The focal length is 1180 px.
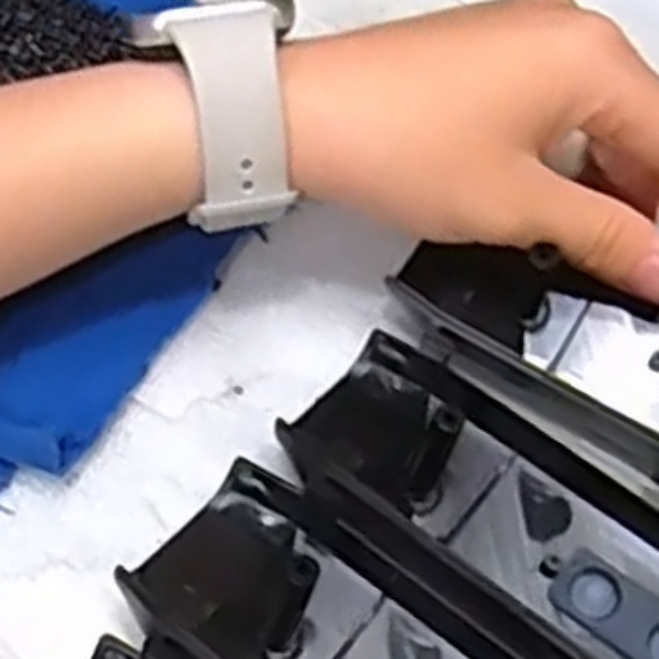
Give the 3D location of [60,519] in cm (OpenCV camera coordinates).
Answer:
(-6.8, 4.8, 30.2)

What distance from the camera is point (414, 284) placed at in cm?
32.9

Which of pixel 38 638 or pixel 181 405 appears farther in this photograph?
pixel 181 405

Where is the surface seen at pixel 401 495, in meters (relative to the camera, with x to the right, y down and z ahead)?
(0.018, 0.042, 0.304)

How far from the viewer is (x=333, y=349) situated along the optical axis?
33.1 cm

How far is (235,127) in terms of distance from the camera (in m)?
0.27

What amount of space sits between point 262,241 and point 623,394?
11.2cm

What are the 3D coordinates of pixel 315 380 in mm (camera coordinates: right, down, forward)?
(-4, 14, 325)

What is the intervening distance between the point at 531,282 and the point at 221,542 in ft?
0.36

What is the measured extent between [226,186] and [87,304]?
73mm

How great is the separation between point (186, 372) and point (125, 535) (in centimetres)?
4.7

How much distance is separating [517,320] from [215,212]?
0.10 m

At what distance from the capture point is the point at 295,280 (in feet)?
1.12

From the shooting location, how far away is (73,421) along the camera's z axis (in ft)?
1.02

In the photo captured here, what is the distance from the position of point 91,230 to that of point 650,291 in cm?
14.5

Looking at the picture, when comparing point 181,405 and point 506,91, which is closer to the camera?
point 506,91

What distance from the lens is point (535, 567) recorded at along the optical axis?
298 millimetres

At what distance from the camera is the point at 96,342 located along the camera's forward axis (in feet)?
1.06

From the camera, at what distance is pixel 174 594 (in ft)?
0.92

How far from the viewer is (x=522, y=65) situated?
11.07 inches
